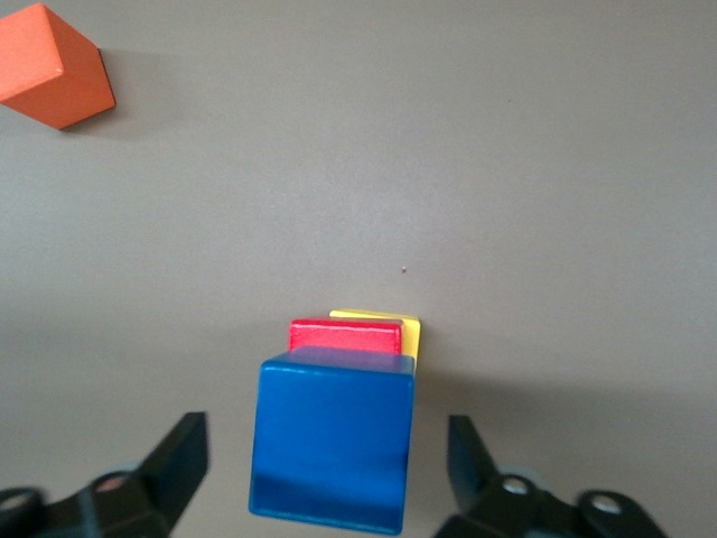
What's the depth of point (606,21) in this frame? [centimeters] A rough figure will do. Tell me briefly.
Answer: It's 27 centimetres away.
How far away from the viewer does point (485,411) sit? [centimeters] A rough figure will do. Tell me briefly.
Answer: 27 centimetres or so.
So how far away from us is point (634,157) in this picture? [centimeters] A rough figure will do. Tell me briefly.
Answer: Maybe 27 centimetres.
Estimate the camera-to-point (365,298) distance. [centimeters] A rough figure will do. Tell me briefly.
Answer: Point (365,298) sits about 28 centimetres away.
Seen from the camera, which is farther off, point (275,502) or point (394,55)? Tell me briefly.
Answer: I think point (394,55).
